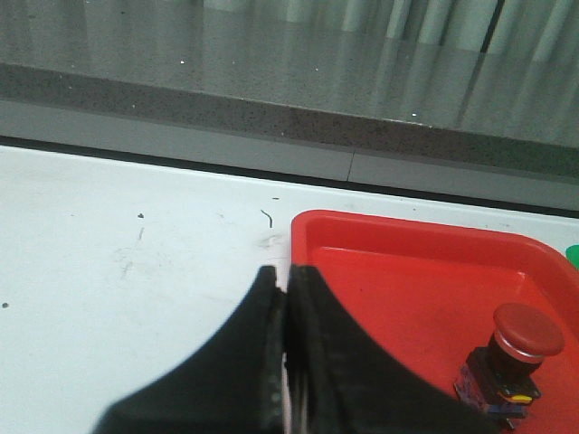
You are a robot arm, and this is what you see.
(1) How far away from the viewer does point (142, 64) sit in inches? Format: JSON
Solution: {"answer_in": 21.7}
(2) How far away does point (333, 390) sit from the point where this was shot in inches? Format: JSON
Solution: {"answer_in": 2.7}
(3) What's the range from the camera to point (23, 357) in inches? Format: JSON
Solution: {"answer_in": 11.0}
